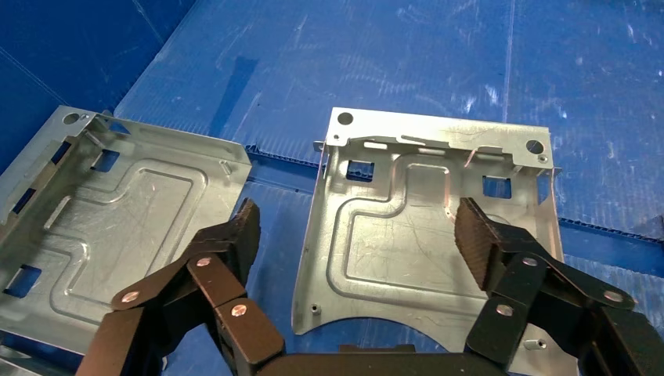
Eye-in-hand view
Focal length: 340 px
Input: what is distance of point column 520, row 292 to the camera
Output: Approx. 0.089 m.
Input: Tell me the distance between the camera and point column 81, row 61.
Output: Approx. 0.223 m.
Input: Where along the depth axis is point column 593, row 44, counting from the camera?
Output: Approx. 0.274 m.
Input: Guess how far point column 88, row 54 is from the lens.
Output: Approx. 0.227 m.
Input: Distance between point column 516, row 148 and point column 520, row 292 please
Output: Approx. 0.119 m.
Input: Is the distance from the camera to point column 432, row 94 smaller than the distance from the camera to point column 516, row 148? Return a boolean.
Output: False
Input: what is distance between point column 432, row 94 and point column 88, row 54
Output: Approx. 0.240 m.
